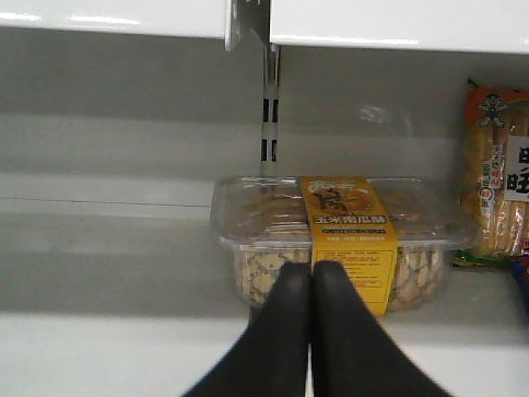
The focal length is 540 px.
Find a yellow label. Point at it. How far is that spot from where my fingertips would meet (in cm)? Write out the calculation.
Where the fingertips would meet: at (313, 301), depth ≈ 12.0 cm
Yellow label: at (353, 233), depth ≈ 45.4 cm
Forward = object depth − fingertip depth = 45.4 − 12.0 = 33.4 cm
Right of the fingertips ≈ 3.4 cm
Down from the fingertips ≈ 2.6 cm
Total distance = √(forward² + right² + down²) = √(33.4² + 3.4² + 2.6²) = 33.7 cm
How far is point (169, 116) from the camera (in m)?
0.63
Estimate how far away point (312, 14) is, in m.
0.23
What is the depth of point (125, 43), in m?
0.60
